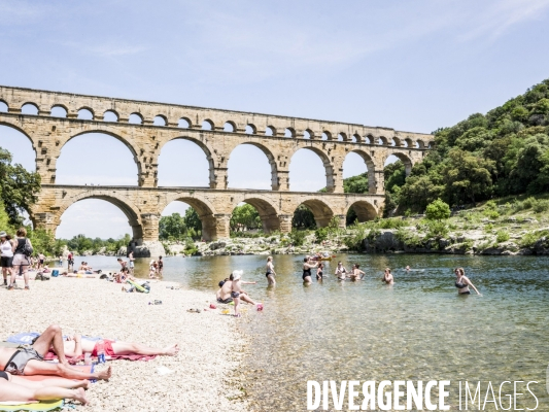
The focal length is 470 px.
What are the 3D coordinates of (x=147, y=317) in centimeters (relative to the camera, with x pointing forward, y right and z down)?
(910, -246, 217)

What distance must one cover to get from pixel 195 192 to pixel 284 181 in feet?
30.6

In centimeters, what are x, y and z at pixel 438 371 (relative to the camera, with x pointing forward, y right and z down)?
(591, 204, 206)

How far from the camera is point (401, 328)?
8.33 meters

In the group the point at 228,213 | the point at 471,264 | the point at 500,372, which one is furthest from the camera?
the point at 228,213

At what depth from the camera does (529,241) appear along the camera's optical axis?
77.7 ft

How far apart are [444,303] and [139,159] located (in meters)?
31.9

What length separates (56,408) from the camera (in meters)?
4.28

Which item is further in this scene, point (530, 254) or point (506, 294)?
point (530, 254)

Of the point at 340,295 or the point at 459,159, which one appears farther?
the point at 459,159

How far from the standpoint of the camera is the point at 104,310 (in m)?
9.50

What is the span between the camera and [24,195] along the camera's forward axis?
30263 millimetres

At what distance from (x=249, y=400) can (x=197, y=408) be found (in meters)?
0.64

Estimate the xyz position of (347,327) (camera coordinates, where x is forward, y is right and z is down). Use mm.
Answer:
(8581, 1326, 2198)

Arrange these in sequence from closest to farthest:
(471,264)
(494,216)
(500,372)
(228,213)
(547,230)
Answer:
(500,372)
(471,264)
(547,230)
(494,216)
(228,213)

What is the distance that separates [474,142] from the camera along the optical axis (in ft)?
165

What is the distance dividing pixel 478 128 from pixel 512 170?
14871mm

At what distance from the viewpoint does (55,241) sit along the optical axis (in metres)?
35.8

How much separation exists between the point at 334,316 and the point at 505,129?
47116 mm

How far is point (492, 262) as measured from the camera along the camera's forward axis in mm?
20587

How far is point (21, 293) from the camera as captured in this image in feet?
35.8

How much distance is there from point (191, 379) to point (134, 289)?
9.15 meters
